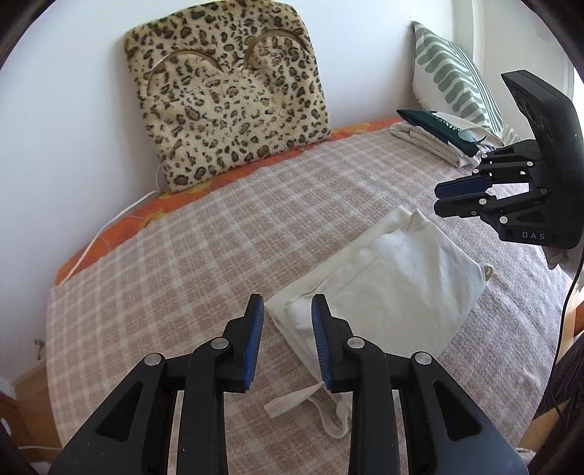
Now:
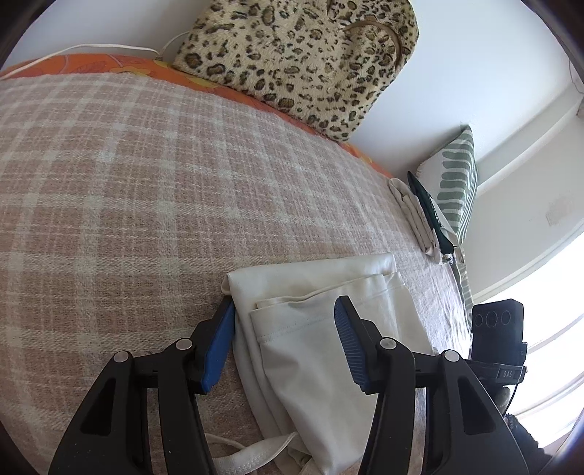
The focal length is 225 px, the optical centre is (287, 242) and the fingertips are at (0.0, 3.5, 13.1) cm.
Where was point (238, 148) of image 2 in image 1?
[247, 220]
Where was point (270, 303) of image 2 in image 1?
[291, 301]
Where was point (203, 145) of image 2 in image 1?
[225, 236]
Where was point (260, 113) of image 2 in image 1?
[249, 177]
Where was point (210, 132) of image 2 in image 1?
[224, 224]
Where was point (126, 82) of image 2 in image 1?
[155, 230]
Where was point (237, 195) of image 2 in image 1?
[260, 253]
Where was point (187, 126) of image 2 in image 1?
[209, 231]
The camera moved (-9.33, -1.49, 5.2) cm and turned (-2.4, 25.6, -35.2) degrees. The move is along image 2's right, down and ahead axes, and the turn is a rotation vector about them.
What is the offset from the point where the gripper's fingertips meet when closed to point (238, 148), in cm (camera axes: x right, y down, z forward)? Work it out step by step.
Same point in image 1: (247, 220)
Lens distortion: small
With the camera's turn undone = (247, 220) rotated by (2.4, -25.6, 35.2) degrees = (162, 149)
Parallax in x = 162 - 238 = -76 px
Pixels from centre = 162 - 287 = -125 px
Depth = (focal length * move right - pixels from centre * move ahead) / parallax = (225 * (-9.33) - (-125) * 5.2) / (-76) = (-2099.25 - (-650)) / (-76) = -1449.25 / (-76) = 19.1 cm
Right of the camera: about -4.5 cm
Down from the camera: about -8.6 cm
Offset = (right, down, depth) - fingertips = (-4.5, -8.6, 19.1) - (0.0, 3.5, 13.1) = (-4.5, -12.1, 6.0) cm
If I closed now, would that point be between the fingertips? no
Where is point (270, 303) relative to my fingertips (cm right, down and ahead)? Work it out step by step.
Same point in image 1: (291, 301)
Lens distortion: small
With the camera's turn undone = (291, 301) rotated by (2.4, -25.6, 35.2) degrees = (153, 256)
Parallax in x = 153 - 270 = -117 px
Pixels from centre = 153 - 287 = -134 px
Depth = (focal length * move right - pixels from centre * move ahead) / parallax = (225 * (-9.33) - (-134) * 5.2) / (-117) = (-2099.25 - (-696.8)) / (-117) = -1402.45 / (-117) = 12.0 cm
Right of the camera = (x - centre x) * depth / focal length = (270 - 287) * 12.0 / 225 = -0.9 cm
Down from the camera = (y - centre y) * depth / focal length = (303 - 242) * 12.0 / 225 = 3.3 cm
Offset = (right, down, depth) - fingertips = (-0.9, 3.3, 12.0) - (0.0, 3.5, 13.1) = (-0.9, -0.2, -1.1) cm
If I closed now, would that point be between the fingertips? yes
